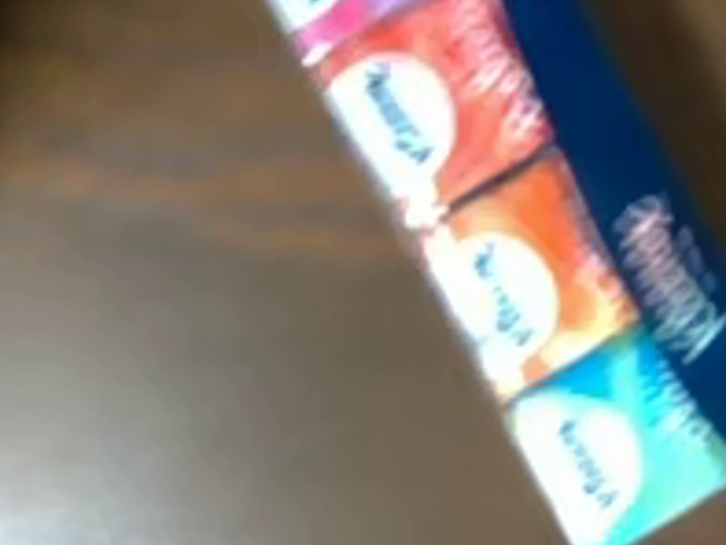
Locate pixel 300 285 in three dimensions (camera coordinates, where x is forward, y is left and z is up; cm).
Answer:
(38.5, 1.8, -0.4)

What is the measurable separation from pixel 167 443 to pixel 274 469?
0.112ft

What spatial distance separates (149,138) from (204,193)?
24mm

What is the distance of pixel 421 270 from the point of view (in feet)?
1.251

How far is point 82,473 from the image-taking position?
39.3cm

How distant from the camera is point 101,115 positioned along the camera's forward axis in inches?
15.27

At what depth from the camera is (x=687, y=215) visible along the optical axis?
1.049ft

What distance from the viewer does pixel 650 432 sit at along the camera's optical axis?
1.066 feet

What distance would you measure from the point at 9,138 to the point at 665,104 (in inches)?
8.09

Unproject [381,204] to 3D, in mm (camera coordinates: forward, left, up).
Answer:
(382, -7, 22)

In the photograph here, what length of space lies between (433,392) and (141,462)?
3.66 inches

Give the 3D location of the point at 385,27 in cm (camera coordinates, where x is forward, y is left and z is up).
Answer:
(32.4, -0.7, 6.6)

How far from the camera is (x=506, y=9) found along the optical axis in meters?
0.320

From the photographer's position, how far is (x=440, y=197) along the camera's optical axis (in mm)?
324

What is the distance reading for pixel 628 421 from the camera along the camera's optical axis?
1.066ft

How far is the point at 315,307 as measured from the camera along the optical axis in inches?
15.15
